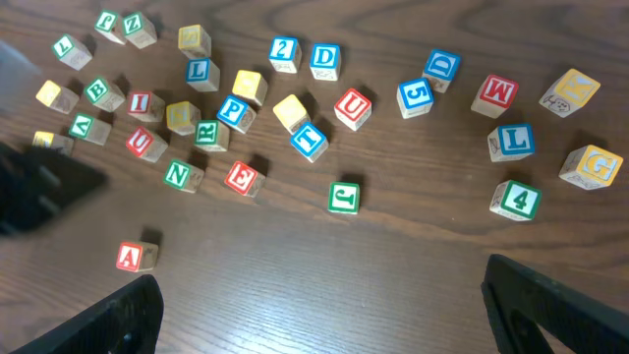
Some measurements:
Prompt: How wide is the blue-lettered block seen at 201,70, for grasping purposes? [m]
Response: 0.040 m

